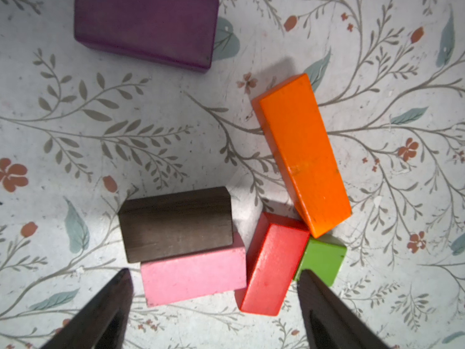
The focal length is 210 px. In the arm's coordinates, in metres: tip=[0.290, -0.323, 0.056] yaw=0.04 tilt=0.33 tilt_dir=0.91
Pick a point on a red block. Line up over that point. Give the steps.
Red block: pixel (271, 265)
Where the gripper would land: (206, 244)
Error right in the picture ≈ 0.039 m
Error up in the picture ≈ -0.018 m
Picture right, in the arm's axes = (cos(yaw), sin(yaw)) = (cos(0.04), sin(0.04)) = (0.999, 0.040)
Picture up, in the arm's axes = (-sin(yaw), cos(yaw)) = (-0.040, 0.999)
Move = error right × picture right + error up × picture up = 0.039 × (0.999, 0.040) + (-0.018) × (-0.040, 0.999) = (0.040, -0.016) m
New position = tip + move = (0.290, -0.323) + (0.040, -0.016) = (0.330, -0.339) m
Length of the move = √(0.040² + (-0.016)²) = 0.043 m
Lined up before the move (within 0.02 m)? 0.043 ≥ 0.02, so no
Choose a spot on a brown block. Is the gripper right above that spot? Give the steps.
Brown block: pixel (177, 223)
Where the gripper would land: (206, 244)
Error right in the picture ≈ -0.016 m
Error up in the picture ≈ 0.015 m
Picture right, in the arm's axes = (cos(yaw), sin(yaw)) = (cos(0.04), sin(0.04)) = (0.999, 0.040)
Picture up, in the arm's axes = (-sin(yaw), cos(yaw)) = (-0.040, 0.999)
Move = error right × picture right + error up × picture up = -0.016 × (0.999, 0.040) + 0.015 × (-0.040, 0.999) = (-0.017, 0.014) m
New position = tip + move = (0.290, -0.323) + (-0.017, 0.014) = (0.273, -0.309) m
Length of the move = √((-0.017)² + 0.014²) = 0.022 m
Lined up (within 0.02 m)? 0.022 ≥ 0.02, so no
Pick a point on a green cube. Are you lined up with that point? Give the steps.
Green cube: pixel (324, 259)
Where the gripper would land: (206, 244)
Error right in the picture ≈ 0.075 m
Error up in the picture ≈ -0.018 m
Picture right, in the arm's axes = (cos(yaw), sin(yaw)) = (cos(0.04), sin(0.04)) = (0.999, 0.040)
Picture up, in the arm's axes = (-sin(yaw), cos(yaw)) = (-0.040, 0.999)
Move = error right × picture right + error up × picture up = 0.075 × (0.999, 0.040) + (-0.018) × (-0.040, 0.999) = (0.076, -0.015) m
New position = tip + move = (0.290, -0.323) + (0.076, -0.015) = (0.366, -0.338) m
Length of the move = √(0.076² + (-0.015)²) = 0.077 m
Lined up (within 0.02 m)? 0.077 ≥ 0.02, so no
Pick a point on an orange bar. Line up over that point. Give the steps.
Orange bar: pixel (304, 155)
Where the gripper would land: (206, 244)
Error right in the picture ≈ 0.055 m
Error up in the picture ≈ 0.047 m
Picture right, in the arm's axes = (cos(yaw), sin(yaw)) = (cos(0.04), sin(0.04)) = (0.999, 0.040)
Picture up, in the arm's axes = (-sin(yaw), cos(yaw)) = (-0.040, 0.999)
Move = error right × picture right + error up × picture up = 0.055 × (0.999, 0.040) + 0.047 × (-0.040, 0.999) = (0.053, 0.049) m
New position = tip + move = (0.290, -0.323) + (0.053, 0.049) = (0.343, -0.274) m
Length of the move = √(0.053² + 0.049²) = 0.072 m
Lined up before the move (within 0.02 m)? 0.072 ≥ 0.02, so no
